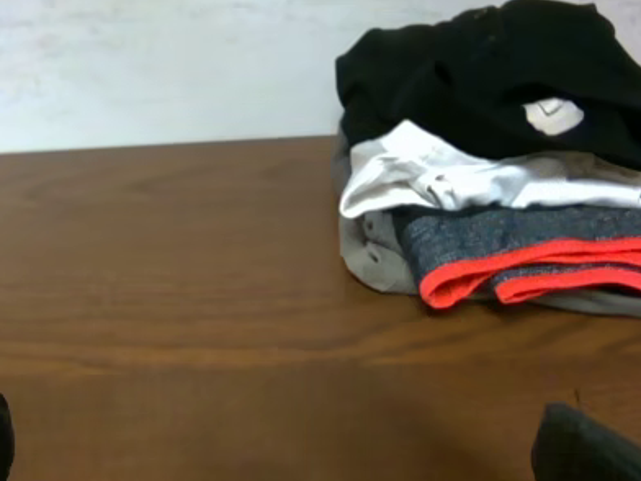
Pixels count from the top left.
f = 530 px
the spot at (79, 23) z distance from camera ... 518 millimeters
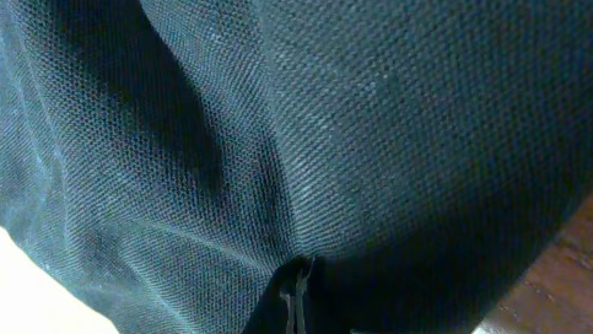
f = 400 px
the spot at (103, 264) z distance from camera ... 130 millimeters
